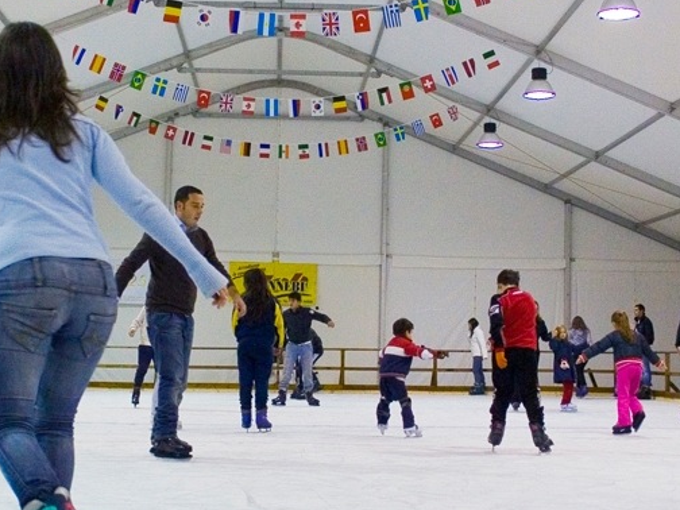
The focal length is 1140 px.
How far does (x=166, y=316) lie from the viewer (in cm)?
618

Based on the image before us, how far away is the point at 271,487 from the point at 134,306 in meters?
17.4

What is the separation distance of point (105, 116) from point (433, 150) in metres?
6.41

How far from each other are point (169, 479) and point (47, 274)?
9.63ft

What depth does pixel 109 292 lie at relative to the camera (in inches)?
94.8

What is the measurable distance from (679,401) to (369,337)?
19.4 feet

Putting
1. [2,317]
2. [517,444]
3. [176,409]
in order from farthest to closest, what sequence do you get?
1. [517,444]
2. [176,409]
3. [2,317]

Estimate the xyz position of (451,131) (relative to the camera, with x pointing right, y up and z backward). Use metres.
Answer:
(2.05, 2.28, -21.20)

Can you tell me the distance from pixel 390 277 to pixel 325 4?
277 inches

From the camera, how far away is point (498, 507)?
14.3 feet

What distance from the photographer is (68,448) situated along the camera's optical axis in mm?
2460

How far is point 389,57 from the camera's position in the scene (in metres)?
18.2

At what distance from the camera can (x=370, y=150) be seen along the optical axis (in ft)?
73.4

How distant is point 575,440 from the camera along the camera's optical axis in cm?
849

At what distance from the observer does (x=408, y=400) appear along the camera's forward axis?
851 cm

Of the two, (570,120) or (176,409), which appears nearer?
(176,409)

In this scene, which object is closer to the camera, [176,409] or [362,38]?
[176,409]

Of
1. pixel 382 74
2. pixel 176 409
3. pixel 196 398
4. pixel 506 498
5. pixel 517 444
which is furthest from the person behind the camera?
pixel 382 74

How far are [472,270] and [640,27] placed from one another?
379 inches

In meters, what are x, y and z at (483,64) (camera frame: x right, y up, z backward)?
(2.00, 2.67, -16.11)

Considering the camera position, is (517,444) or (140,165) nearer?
(517,444)

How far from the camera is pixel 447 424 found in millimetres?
10229

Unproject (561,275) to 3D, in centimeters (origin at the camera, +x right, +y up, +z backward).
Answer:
(431, -41, -2241)
